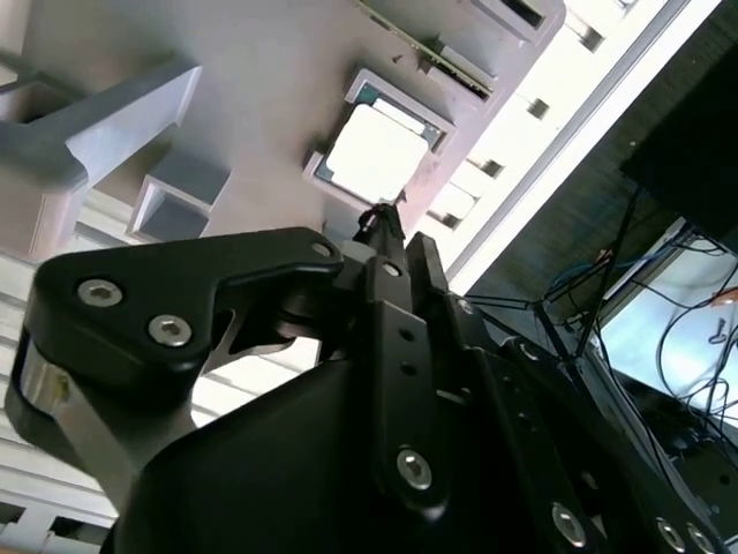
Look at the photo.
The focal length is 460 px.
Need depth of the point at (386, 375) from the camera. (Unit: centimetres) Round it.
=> 8 cm
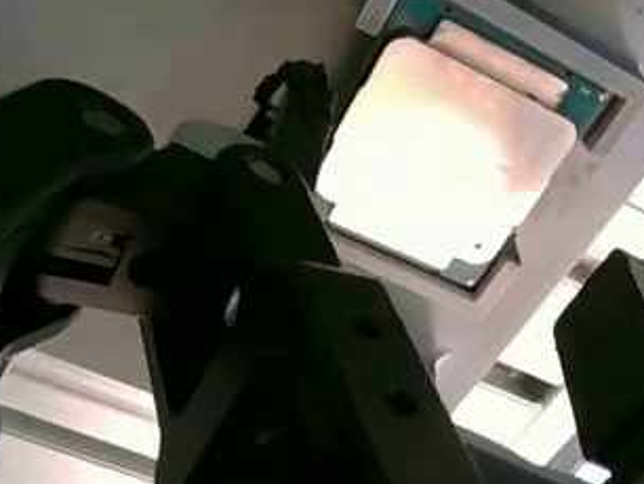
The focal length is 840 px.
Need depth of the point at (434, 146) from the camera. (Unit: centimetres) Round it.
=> 16 cm
